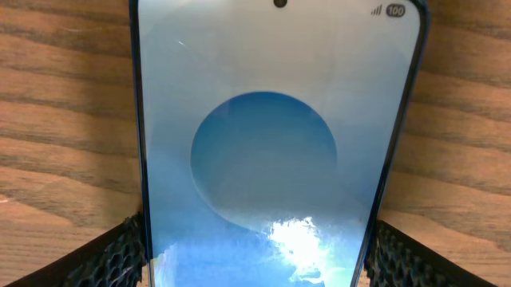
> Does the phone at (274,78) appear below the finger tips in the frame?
No.
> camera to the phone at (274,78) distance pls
Somewhere near 6.9 centimetres.
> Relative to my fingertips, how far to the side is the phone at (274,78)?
Just about 0.5 centimetres to the right.
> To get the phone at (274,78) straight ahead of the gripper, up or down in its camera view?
Direction: up.
